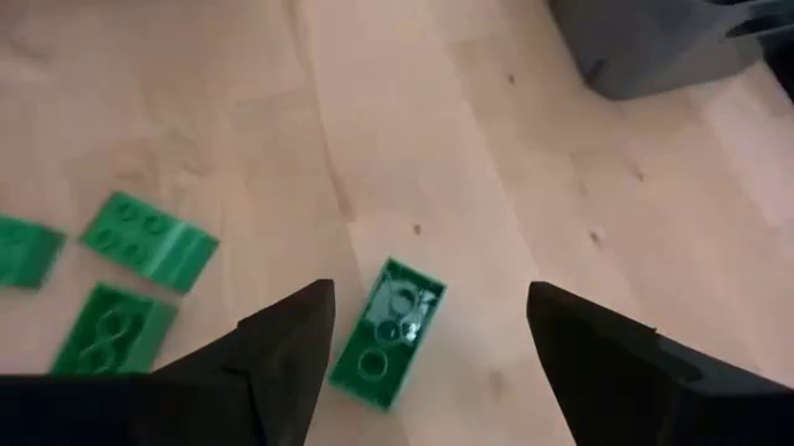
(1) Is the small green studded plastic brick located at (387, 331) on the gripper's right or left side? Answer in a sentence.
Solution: It's left for the small green studded plastic brick located at (387, 331).
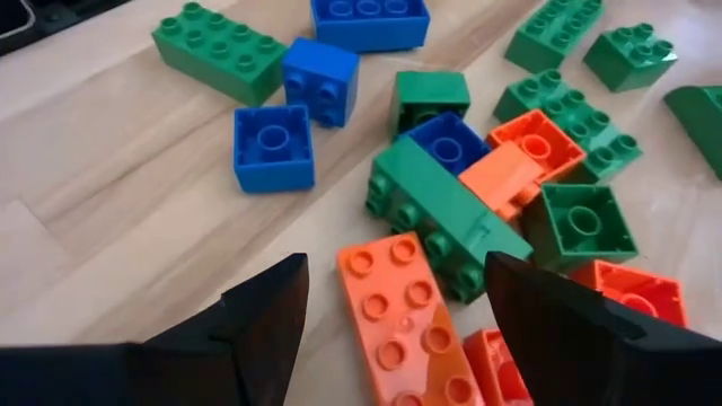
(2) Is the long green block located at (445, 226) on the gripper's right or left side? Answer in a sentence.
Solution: It's right for the long green block located at (445, 226).
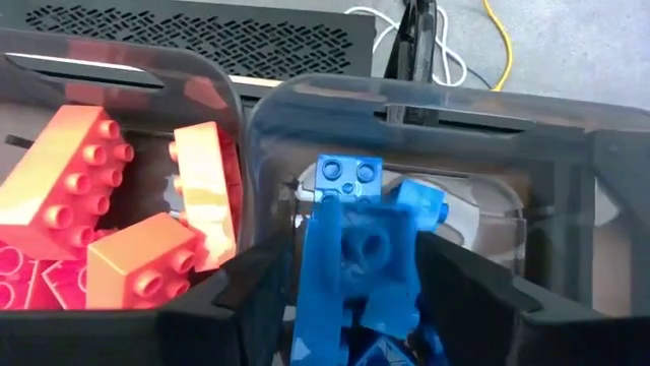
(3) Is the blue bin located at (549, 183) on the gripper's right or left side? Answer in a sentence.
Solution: It's right for the blue bin located at (549, 183).
